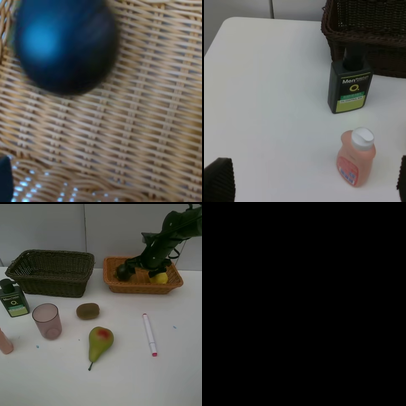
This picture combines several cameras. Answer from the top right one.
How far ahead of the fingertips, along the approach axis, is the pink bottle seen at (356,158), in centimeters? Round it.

21 cm.

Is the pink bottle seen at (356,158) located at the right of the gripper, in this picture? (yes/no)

yes

